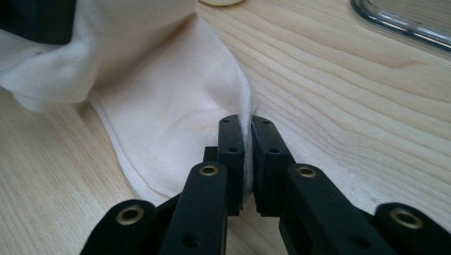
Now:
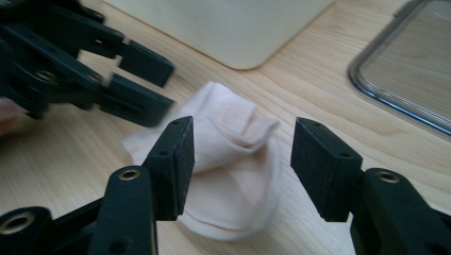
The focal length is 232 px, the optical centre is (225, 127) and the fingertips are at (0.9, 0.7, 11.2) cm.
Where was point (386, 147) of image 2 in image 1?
[396, 81]
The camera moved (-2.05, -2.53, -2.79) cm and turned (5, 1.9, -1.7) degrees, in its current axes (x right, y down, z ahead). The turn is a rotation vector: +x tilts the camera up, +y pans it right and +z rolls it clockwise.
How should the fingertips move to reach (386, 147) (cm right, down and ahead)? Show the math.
In image 1: (396, 81)
Lens distortion: small
With the camera's turn undone = (396, 81) rotated by (-5, -1.9, 1.7) degrees = (383, 107)
Shift in y = 107 − 147 = -40 px
Pixels from centre = 107 − 127 = -20 px
Depth = (focal length × move down − pixels from centre × move ahead) / shift = (232 × (-2.53) − (-20) × (-2.79)) / (-40) = (-586.96 − 55.8) / (-40) = -642.76 / (-40) = 16.1 cm
Right of the camera = (x − centre x) × depth / focal length = (386 − 225) × 16.1 / 232 = 11.2 cm
Down from the camera = (y − centre y) × depth / focal length = (147 − 127) × 16.1 / 232 = 1.4 cm
Offset = (right, down, depth) − fingertips = (11.2, 1.4, 16.1) − (0.9, 0.7, 11.2) = (10.3, 0.7, 4.9) cm
Would the fingertips close on that exact spot? no
